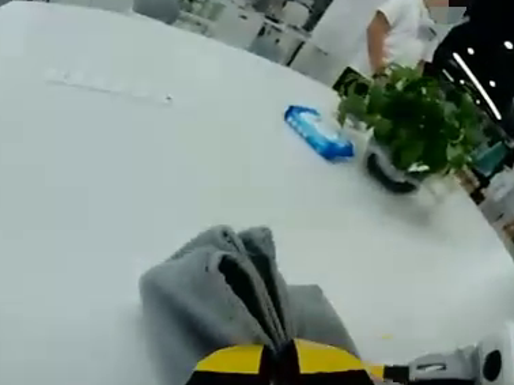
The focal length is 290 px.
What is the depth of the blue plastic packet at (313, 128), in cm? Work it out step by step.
Real span ≈ 17.8 cm
Edges: (290, 106), (346, 158)
Apparent span = √((346 − 290)² + (158 − 106)²) = 76 px
Distance from the camera = focal length × real span ÷ apparent span = 290 × 17.8 ÷ 76 = 67.9 cm
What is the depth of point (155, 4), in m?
1.180
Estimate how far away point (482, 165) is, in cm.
160.5
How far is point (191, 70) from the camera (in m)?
0.598
